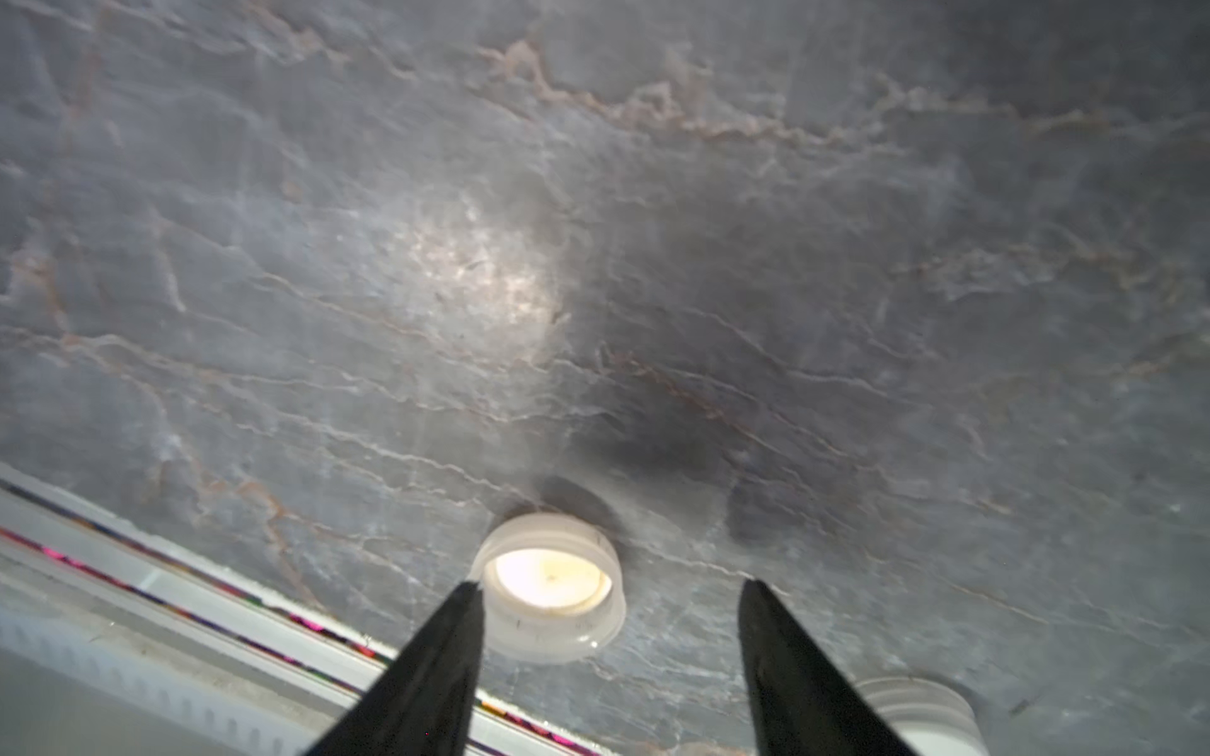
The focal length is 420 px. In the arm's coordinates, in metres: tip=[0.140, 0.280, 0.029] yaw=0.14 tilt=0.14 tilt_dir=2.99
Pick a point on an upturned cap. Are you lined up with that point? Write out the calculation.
Upturned cap: at (549, 590)
Spot straight below the gripper: (619, 547)
Offset right in the image ≈ -0.020 m
Offset up in the image ≈ -0.018 m
Image right, in the arm's axes = (cos(yaw), sin(yaw)) = (cos(0.14), sin(0.14)) = (0.990, 0.140)
Image up, in the arm's axes = (-sin(yaw), cos(yaw)) = (-0.140, 0.990)
Move = offset right * image right + offset up * image up = -0.020 * (0.990, 0.140) + (-0.018) * (-0.140, 0.990) = (-0.017, -0.021) m
Goal = tip + move = (0.140, 0.280) + (-0.017, -0.021) = (0.123, 0.259) m
Length of the move = sqrt((-0.017)^2 + (-0.021)^2) = 0.027 m
Lined up (within 0.02 m)? 0.027 >= 0.02, so no
